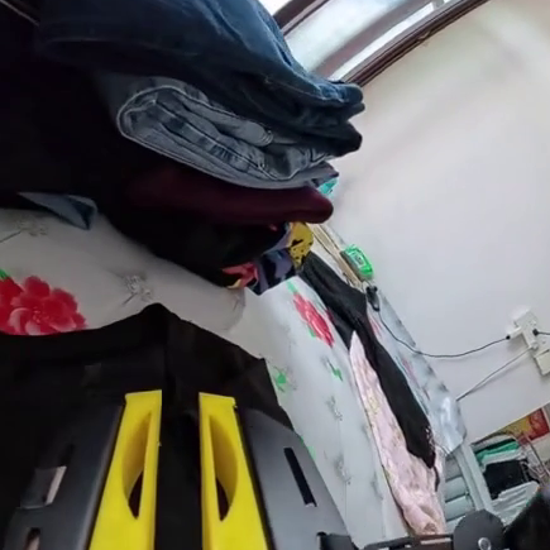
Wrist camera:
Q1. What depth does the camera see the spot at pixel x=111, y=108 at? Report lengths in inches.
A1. Somewhere near 8.5 inches.

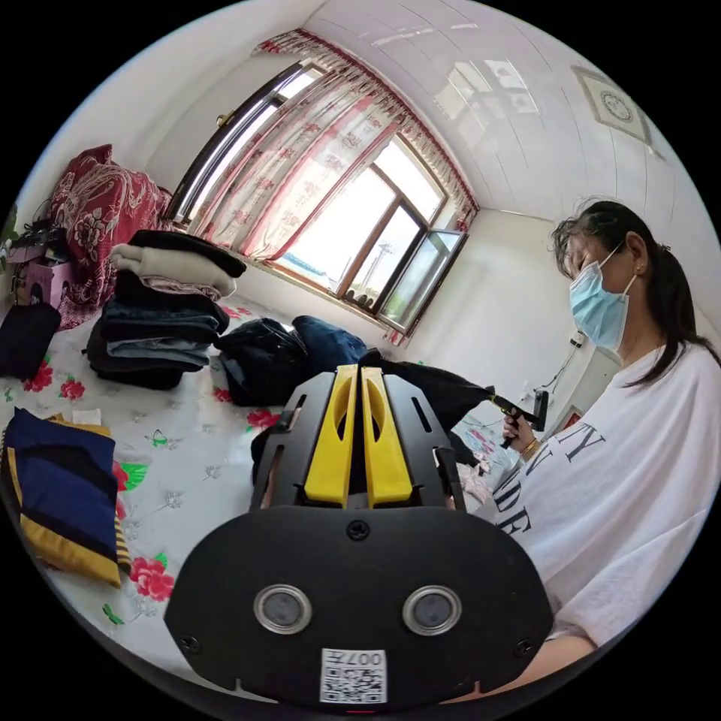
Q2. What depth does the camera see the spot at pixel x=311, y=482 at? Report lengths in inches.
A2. Somewhere near 2.5 inches.

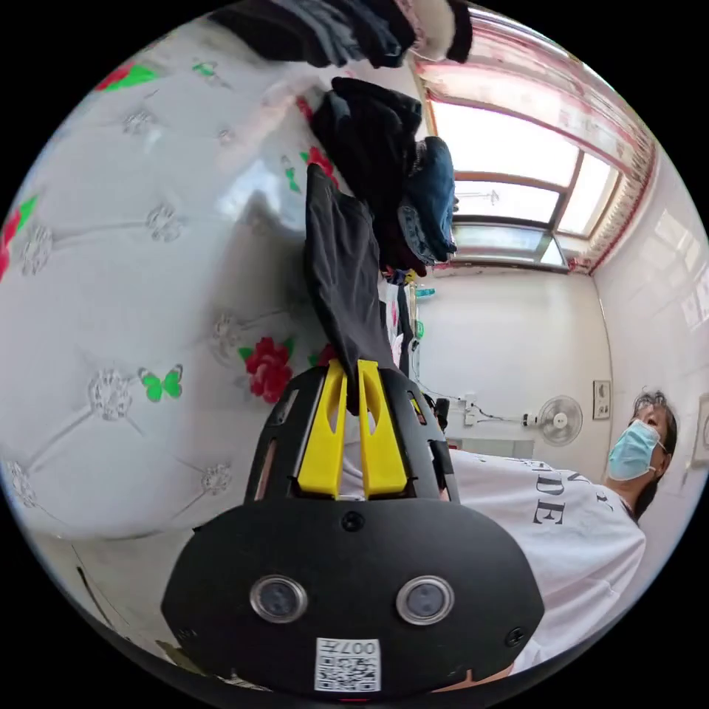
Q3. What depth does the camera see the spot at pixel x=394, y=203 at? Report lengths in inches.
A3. Somewhere near 17.8 inches.

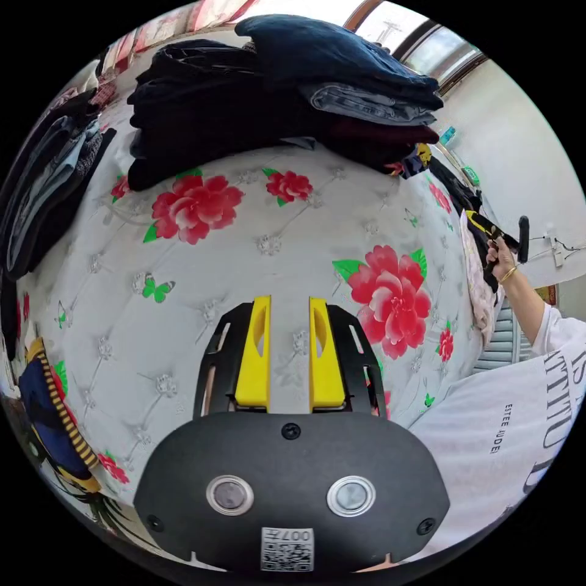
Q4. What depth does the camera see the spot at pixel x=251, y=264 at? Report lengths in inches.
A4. Somewhere near 8.0 inches.

